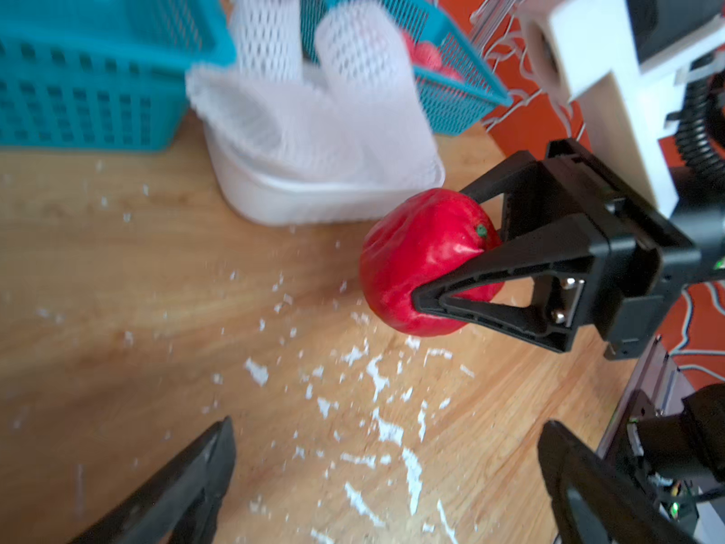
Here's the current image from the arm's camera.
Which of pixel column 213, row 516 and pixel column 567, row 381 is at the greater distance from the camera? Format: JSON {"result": "pixel column 567, row 381"}
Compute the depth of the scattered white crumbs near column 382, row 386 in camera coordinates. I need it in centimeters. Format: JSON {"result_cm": 25.9}
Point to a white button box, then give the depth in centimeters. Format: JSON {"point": null, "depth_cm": null}
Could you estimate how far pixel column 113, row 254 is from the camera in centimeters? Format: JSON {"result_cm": 22.1}
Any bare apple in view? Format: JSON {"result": true}
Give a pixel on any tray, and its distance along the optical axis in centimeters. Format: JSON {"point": [306, 202], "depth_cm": 26.1}
